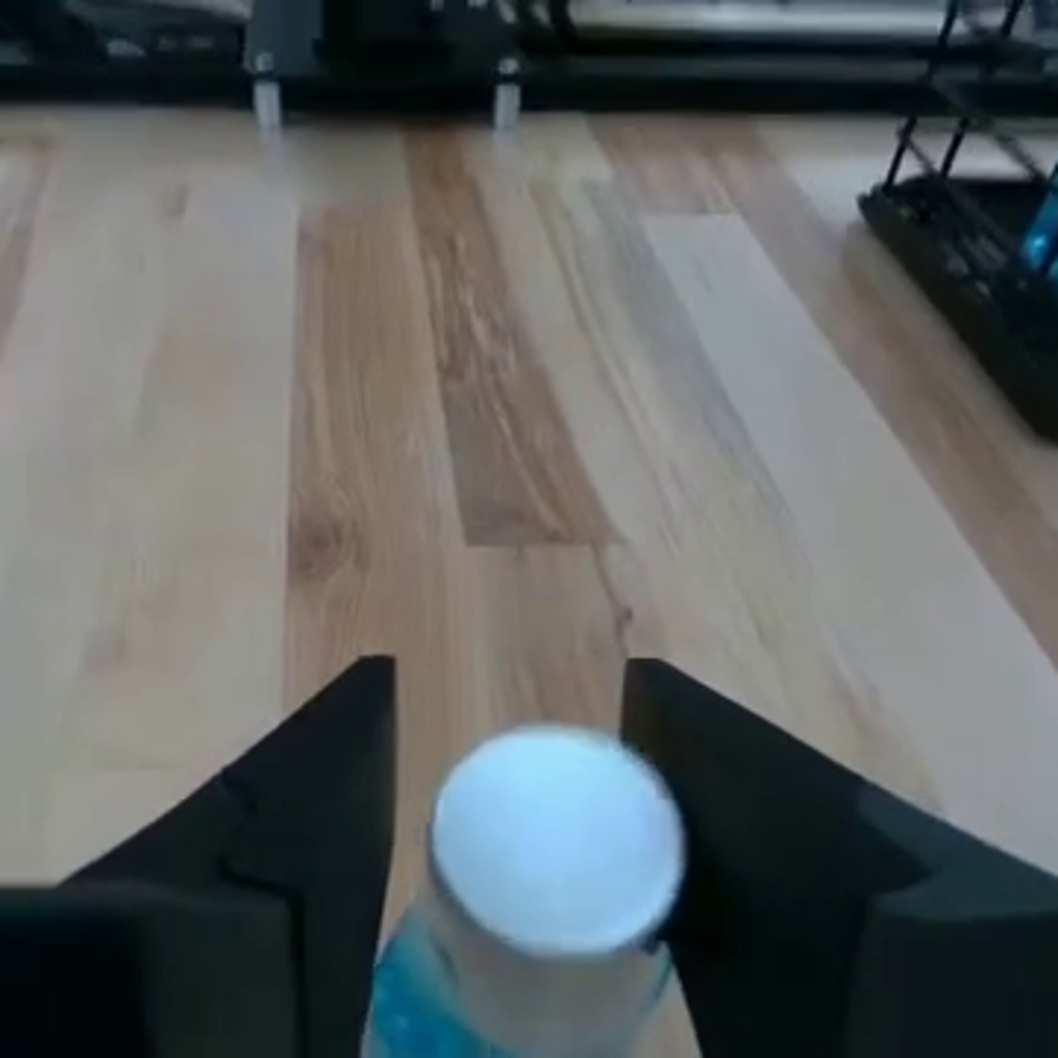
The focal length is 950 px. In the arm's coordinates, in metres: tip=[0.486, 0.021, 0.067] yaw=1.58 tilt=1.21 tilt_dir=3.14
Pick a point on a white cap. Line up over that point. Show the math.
White cap: pixel (553, 839)
Going straight down, the gripper lands at: (472, 982)
Offset right in the picture ≈ 0.000 m
Offset up in the picture ≈ -0.027 m (measured parallel to the ground, though from here the point appears above the landing spot)
Picture right, in the arm's axes = (cos(yaw), sin(yaw)) = (cos(1.58), sin(1.58)) = (-0.009, 1.000)
Picture up, in the arm's axes = (-sin(yaw), cos(yaw)) = (-1.000, -0.009)
Move = offset right × picture right + offset up × picture up = 0.000 × (-0.009, 1.000) + (-0.027) × (-1.000, -0.009) = (0.027, 0.000) m
Target = tip + move = (0.486, 0.021) + (0.027, 0.000) = (0.513, 0.021) m
Distance to move = √(0.027² + 0.000²) = 0.027 m
Lined up before moving (within 0.02 m)? 0.027 ≥ 0.02, so no
